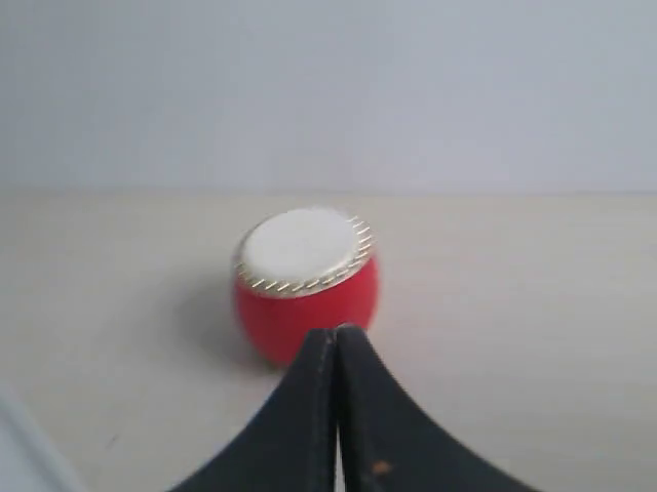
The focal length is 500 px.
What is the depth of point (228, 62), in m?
0.625
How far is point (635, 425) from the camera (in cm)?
37.9
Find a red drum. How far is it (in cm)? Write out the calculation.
Position in the image: (306, 279)
Edges: (235, 311), (373, 247)
Apparent span = sqrt((373 - 235)**2 + (311 - 247)**2) = 152 px
True span ~ 13.4 cm
Distance from the camera = focal length * true span / apparent span = 500 * 13.4 / 152 = 44.1 cm
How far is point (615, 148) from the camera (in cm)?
59.3
